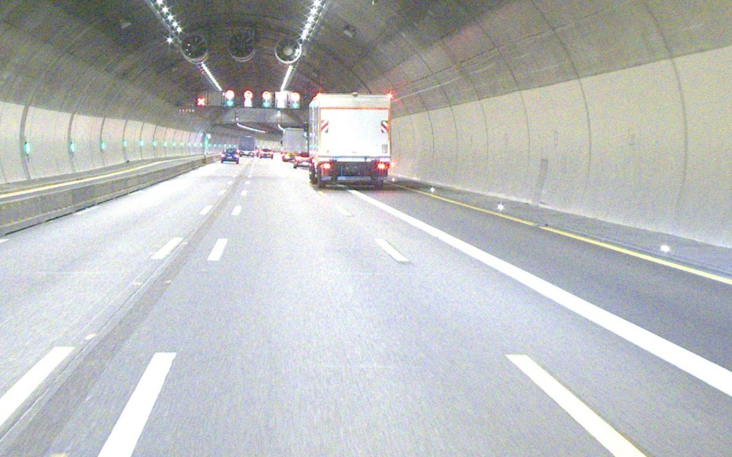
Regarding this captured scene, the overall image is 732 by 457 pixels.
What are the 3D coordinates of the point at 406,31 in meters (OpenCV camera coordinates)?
(1.57, -7.55, 76.89)

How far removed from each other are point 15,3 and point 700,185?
29.7 metres

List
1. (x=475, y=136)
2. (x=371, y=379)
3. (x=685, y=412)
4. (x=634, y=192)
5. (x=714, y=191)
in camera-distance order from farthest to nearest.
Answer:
1. (x=475, y=136)
2. (x=634, y=192)
3. (x=714, y=191)
4. (x=371, y=379)
5. (x=685, y=412)

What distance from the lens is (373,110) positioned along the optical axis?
69.2 m

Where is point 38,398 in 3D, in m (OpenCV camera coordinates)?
(-1.94, 1.00, 11.78)

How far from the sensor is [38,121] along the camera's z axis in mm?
78665

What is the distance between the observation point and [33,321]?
17.0 meters

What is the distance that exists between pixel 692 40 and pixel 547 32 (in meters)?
14.3

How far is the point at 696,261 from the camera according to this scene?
25.8m

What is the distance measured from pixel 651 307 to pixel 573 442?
28.8 ft

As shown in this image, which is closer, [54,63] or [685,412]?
[685,412]

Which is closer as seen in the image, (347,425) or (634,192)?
(347,425)

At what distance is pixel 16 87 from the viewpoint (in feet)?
230

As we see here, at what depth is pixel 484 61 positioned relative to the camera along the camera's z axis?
2445 inches

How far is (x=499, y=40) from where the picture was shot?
183 ft

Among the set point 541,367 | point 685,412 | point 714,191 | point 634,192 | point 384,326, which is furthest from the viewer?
point 634,192

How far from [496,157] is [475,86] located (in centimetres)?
427

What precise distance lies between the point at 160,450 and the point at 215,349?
4760mm

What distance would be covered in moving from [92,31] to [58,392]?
67560mm

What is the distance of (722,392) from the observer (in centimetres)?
1259

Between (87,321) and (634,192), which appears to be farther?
(634,192)

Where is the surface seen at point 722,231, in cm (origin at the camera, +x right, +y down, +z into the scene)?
(556, 4, 3137)

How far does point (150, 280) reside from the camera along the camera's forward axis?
21557 millimetres
